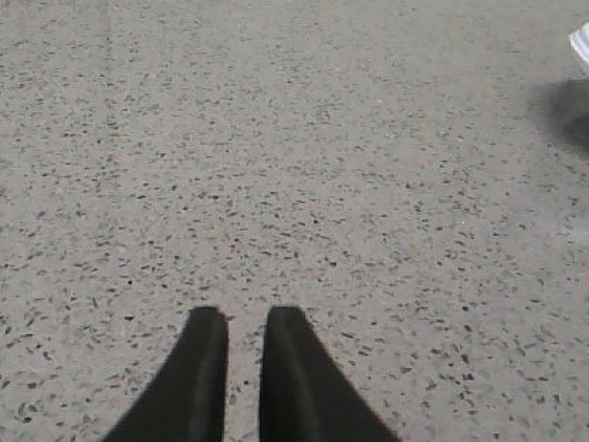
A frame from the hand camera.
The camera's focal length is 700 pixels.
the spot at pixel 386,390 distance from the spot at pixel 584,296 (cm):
8
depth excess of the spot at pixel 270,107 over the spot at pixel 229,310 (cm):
10
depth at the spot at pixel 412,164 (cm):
28
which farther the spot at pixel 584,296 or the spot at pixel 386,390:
spot at pixel 584,296
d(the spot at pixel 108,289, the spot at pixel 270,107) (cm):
13
